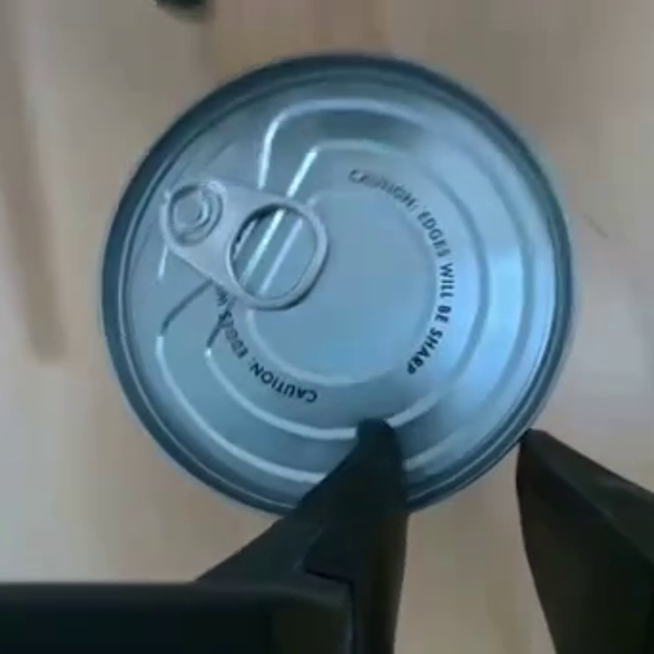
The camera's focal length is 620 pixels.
<question>Does dragging the silver pull-tab lid leftward take it away from the middle of the image?</question>
<answer>yes</answer>
<question>If the image were rotated by four quarter turns, would the silver pull-tab lid sit on the left or right?</question>
<answer>left</answer>
